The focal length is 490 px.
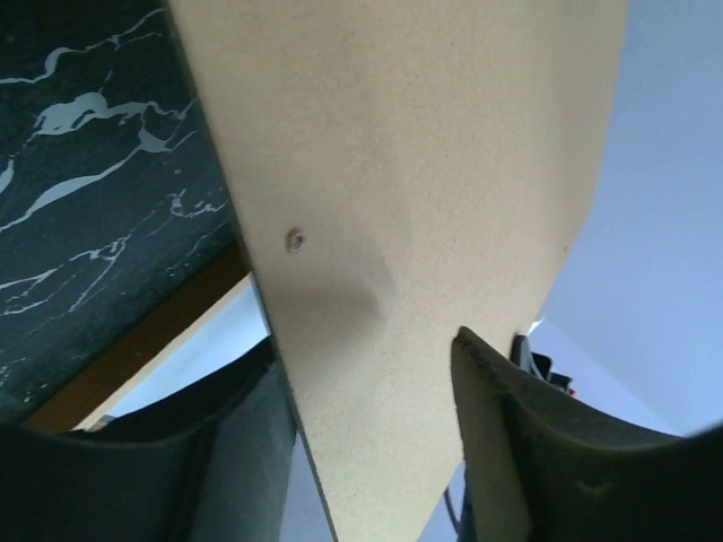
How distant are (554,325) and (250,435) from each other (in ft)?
3.403

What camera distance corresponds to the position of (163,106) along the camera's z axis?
0.545 ft

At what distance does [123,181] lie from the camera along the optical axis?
178mm

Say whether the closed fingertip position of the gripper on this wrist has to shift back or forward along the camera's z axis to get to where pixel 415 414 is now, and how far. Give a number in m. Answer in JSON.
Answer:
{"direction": "forward", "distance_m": 0.032}

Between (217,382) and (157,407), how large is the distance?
1.4cm

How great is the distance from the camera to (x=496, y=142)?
190mm

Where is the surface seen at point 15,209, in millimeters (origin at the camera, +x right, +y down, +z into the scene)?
(-102, -18, 148)

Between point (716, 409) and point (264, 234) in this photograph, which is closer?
point (264, 234)

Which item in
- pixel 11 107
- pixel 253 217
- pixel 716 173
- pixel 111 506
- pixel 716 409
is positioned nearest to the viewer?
pixel 111 506

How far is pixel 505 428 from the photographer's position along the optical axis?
0.080m

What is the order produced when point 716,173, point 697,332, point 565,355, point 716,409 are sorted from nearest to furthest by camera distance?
1. point 716,173
2. point 697,332
3. point 716,409
4. point 565,355

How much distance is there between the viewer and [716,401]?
2.693ft

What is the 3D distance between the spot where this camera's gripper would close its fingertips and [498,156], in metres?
0.094

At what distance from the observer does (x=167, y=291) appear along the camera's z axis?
10.43 inches

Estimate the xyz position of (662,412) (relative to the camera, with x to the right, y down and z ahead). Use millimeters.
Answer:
(606, 286, 944)

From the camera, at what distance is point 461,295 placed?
19.4cm

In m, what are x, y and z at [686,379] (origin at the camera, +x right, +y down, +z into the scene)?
(0.584, 0.196, 0.840)

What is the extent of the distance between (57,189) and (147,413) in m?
0.107

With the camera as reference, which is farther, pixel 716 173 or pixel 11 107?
pixel 716 173

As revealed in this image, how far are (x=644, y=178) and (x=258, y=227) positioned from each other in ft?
2.282

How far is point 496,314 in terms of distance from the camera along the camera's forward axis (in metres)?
0.245

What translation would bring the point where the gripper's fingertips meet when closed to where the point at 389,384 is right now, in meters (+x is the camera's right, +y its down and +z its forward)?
(0.004, 0.017, 0.007)

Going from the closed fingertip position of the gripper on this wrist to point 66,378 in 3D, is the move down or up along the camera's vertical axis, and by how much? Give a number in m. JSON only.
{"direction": "down", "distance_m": 0.034}

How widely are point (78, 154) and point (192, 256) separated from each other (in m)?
0.110

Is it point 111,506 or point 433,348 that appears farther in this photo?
point 433,348

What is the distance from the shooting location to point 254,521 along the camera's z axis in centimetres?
9.1

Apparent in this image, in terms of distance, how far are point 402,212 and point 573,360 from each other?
973 millimetres
